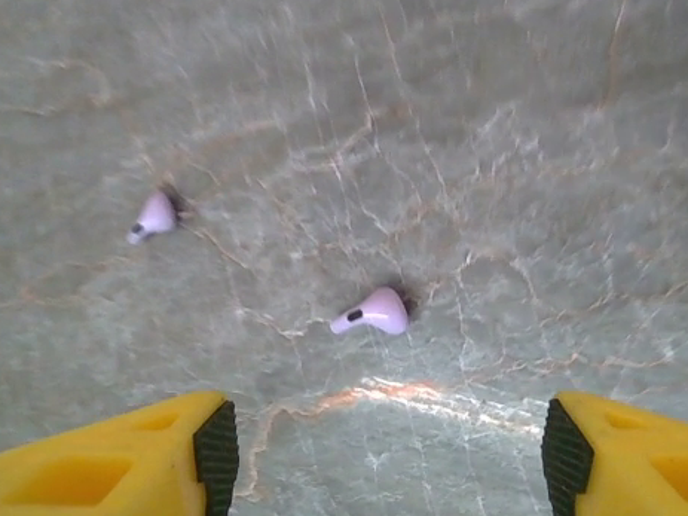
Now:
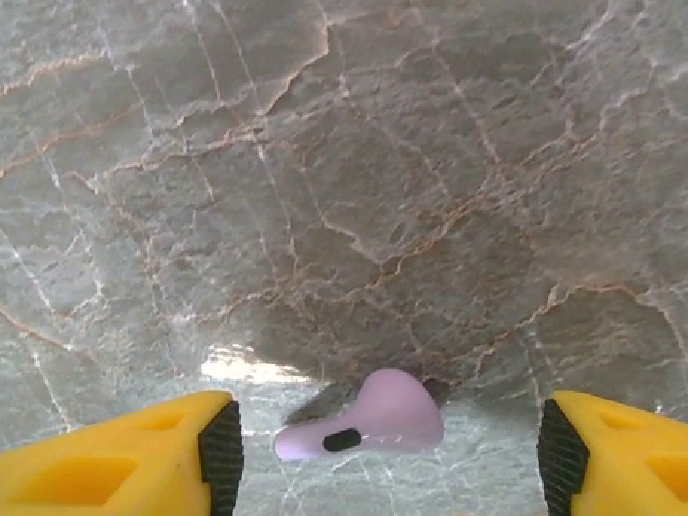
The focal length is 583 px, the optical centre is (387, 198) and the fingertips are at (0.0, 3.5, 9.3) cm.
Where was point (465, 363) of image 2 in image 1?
[425, 291]
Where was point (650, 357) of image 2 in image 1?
[516, 297]
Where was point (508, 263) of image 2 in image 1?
[448, 239]
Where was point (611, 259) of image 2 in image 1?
[497, 241]
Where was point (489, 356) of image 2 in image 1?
[437, 288]
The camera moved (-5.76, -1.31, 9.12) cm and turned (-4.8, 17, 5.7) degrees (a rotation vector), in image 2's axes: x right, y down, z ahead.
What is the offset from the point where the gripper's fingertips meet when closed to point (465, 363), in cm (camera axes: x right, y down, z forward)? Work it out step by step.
In image 1: (425, 291)
Lens distortion: small
Corrected for the turn = (425, 291) rotated by (4.8, -17, -5.7) degrees = (257, 247)
Shift in x = 257 - 465 = -208 px
Pixels from centre = 257 - 387 = -130 px
Depth = (focal length · move right - pixels from centre · move ahead) / shift = (583 · (-5.76) - (-130) · 9.12) / (-208) = (-3358.08 - (-1185.6)) / (-208) = -2172.48 / (-208) = 10.4 cm
Right of the camera = (x - centre x) · depth / focal length = (465 - 387) · 10.4 / 583 = 1.4 cm
Down from the camera = (y - centre y) · depth / focal length = (363 - 198) · 10.4 / 583 = 2.9 cm
From the fingertips = (right, down, depth) - fingertips = (1.4, 2.9, 10.4) - (0.0, 3.5, 9.3) = (1.4, -0.6, 1.1) cm
Between the fingers? maybe
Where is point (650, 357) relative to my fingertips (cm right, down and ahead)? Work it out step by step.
In image 1: (516, 297)
Lens distortion: small
Corrected for the turn = (516, 297) rotated by (4.8, -17, -5.7) degrees = (347, 241)
Shift in x = 347 - 650 = -303 px
Pixels from centre = 347 - 387 = -40 px
Depth = (focal length · move right - pixels from centre · move ahead) / shift = (583 · (-5.76) - (-40) · 9.12) / (-303) = (-3358.08 - (-364.8)) / (-303) = -2993.28 / (-303) = 9.9 cm
Right of the camera = (x - centre x) · depth / focal length = (650 - 387) · 9.9 / 583 = 4.5 cm
Down from the camera = (y - centre y) · depth / focal length = (357 - 198) · 9.9 / 583 = 2.7 cm
From the fingertips = (right, down, depth) - fingertips = (4.5, 2.7, 9.9) - (0.0, 3.5, 9.3) = (4.5, -0.8, 0.6) cm
Between the fingers? maybe
